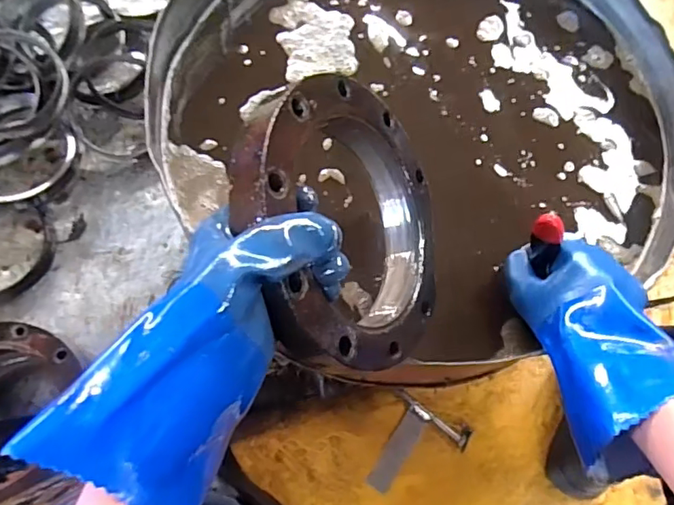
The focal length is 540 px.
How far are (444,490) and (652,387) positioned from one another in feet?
1.681

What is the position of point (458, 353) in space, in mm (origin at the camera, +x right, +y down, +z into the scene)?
(118, 99, 527)

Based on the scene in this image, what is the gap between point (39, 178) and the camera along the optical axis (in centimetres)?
93.5

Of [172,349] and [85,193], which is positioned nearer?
[172,349]

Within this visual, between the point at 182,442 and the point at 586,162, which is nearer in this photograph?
the point at 182,442

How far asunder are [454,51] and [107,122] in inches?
24.62

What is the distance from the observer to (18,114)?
915mm

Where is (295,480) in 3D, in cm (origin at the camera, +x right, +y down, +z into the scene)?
(-6.1, 33.1, 78.5)

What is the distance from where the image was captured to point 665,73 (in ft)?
1.966

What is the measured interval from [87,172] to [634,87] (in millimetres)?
811

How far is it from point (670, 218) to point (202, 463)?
51.2cm

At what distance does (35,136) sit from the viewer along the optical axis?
0.843 meters

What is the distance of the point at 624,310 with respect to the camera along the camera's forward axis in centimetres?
41.4

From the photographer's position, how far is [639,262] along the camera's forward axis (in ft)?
1.797

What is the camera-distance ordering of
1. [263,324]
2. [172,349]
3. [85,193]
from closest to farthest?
[172,349]
[263,324]
[85,193]

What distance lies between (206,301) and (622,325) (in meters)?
0.310

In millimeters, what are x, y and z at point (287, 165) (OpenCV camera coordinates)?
(-32, -56, 348)

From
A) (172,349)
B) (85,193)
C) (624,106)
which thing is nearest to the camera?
(172,349)

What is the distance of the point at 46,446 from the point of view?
25.8cm

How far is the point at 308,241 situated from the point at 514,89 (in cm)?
41.5

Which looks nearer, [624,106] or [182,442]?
[182,442]

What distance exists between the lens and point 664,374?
1.179 ft

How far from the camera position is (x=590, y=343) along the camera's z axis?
40.5cm
